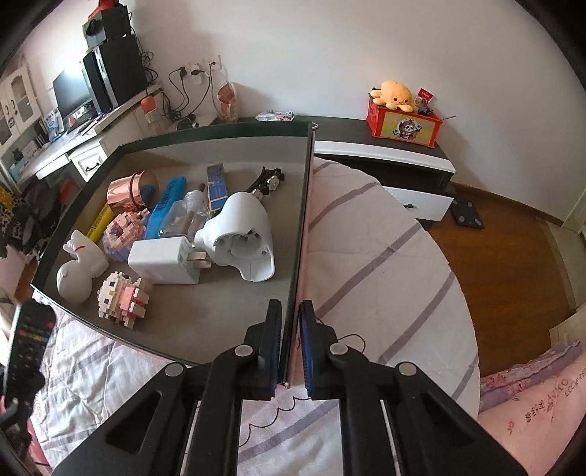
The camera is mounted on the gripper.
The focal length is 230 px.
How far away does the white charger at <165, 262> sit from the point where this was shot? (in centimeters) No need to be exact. Depth: 14 cm.
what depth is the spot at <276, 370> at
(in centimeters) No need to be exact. The camera is 8 cm from the spot at <276, 370>.
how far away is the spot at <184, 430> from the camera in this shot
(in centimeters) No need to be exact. Depth: 5 cm.
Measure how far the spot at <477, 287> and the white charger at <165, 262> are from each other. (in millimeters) They're about 1287 mm apart.
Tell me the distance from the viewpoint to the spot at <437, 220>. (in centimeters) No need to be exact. The spot at <437, 220> sits about 99 cm away.
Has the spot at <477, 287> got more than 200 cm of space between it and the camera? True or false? False
